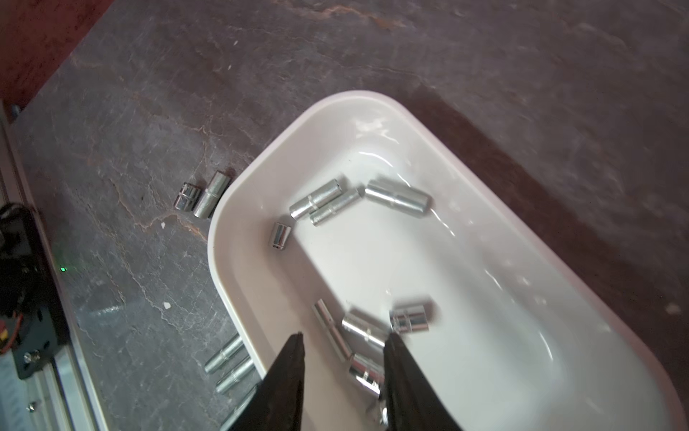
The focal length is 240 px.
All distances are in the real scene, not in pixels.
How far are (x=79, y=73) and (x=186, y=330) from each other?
406mm

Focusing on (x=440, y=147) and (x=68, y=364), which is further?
(x=68, y=364)

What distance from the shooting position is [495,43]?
20.8 cm

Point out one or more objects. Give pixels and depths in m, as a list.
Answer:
- storage box (223,239): 0.183 m

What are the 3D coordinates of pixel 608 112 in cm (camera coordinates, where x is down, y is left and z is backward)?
(-6.9, -19.9, -17.9)

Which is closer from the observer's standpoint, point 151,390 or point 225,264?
point 225,264

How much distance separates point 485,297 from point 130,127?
0.437 meters

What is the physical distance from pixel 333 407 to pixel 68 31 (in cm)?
64.6

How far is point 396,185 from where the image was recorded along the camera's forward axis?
0.676 feet

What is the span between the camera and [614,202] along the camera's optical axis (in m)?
0.169

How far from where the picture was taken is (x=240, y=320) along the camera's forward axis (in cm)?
15.8

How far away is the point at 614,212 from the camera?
0.168 metres

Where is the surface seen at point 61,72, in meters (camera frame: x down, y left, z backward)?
(-0.204, 0.436, -0.377)

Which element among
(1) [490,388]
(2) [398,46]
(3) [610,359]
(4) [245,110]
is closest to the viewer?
(3) [610,359]

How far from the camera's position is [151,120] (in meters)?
0.307

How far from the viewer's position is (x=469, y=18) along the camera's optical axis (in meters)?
0.217

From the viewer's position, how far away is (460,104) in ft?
0.682

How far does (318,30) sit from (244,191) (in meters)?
0.190
